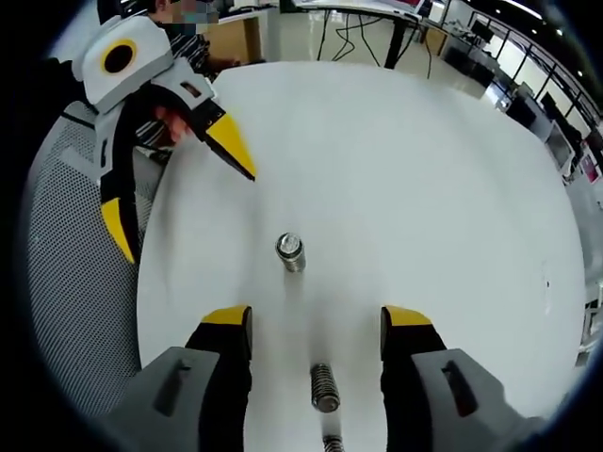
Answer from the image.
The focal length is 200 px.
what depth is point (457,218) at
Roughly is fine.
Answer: Around 0.18 meters
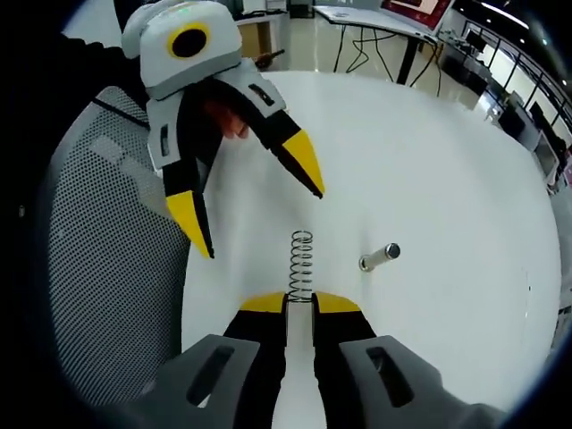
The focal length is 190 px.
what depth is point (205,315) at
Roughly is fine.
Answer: Around 0.15 meters
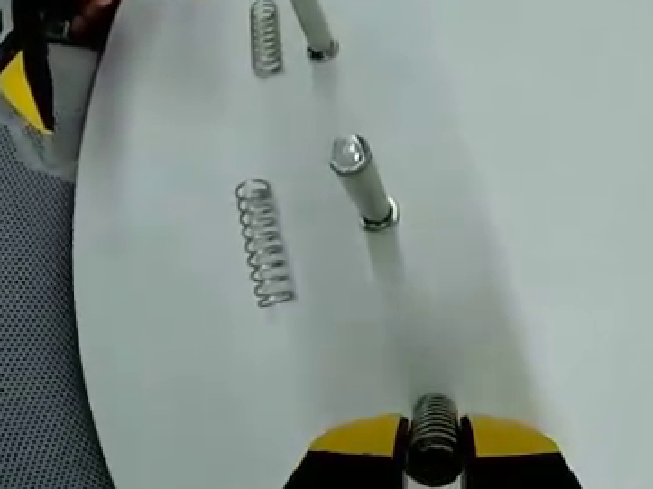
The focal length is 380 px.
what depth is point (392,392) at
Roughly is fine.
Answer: Around 0.13 meters
